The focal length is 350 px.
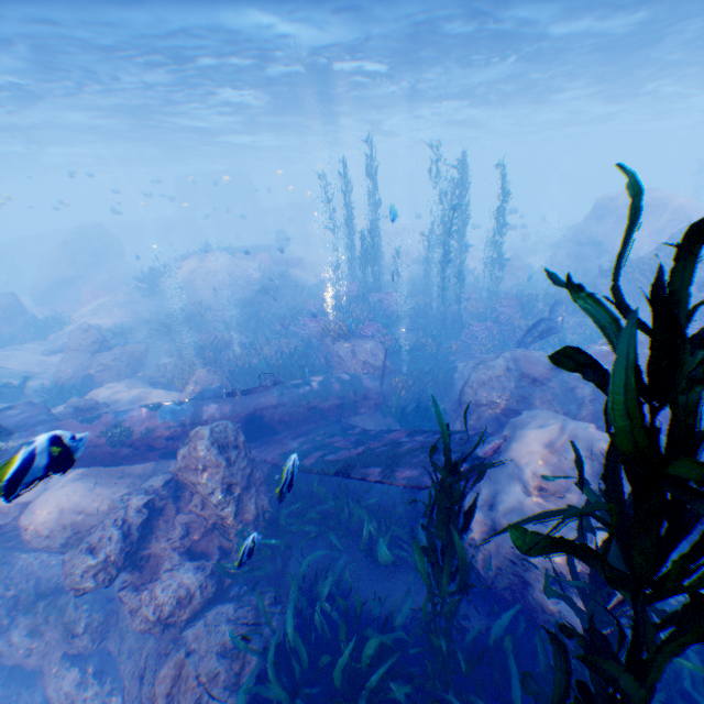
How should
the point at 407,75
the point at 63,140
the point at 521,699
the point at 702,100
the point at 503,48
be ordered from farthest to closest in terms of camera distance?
the point at 702,100
the point at 63,140
the point at 407,75
the point at 503,48
the point at 521,699

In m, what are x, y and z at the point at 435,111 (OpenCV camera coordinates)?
(7.12, -20.61, 30.19)

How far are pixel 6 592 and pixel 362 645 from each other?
9.86 metres

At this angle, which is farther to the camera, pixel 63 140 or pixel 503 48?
pixel 63 140

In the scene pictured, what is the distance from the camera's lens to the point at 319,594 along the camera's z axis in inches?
213

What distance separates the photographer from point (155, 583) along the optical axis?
6.20 metres

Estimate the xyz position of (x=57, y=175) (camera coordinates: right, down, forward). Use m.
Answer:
(-42.74, -25.64, 51.12)

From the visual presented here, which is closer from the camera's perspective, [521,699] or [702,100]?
[521,699]

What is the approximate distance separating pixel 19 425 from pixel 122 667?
5501 millimetres

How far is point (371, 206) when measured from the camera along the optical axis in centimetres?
1978

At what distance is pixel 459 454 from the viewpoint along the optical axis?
5.25 meters

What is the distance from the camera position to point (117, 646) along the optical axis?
7.54 m

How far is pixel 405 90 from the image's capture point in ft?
77.7

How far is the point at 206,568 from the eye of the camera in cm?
650

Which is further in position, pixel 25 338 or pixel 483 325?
pixel 25 338

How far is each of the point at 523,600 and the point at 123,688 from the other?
7.71 meters

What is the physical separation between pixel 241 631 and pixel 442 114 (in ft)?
125

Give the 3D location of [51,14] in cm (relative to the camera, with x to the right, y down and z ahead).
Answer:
(-1034, -1159, 1210)

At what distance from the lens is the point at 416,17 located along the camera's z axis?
14.1 metres

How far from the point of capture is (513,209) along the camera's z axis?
77.5 ft

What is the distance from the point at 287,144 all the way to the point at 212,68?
2484 cm

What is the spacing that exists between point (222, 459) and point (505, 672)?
5317mm

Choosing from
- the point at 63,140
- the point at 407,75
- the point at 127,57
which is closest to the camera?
the point at 127,57
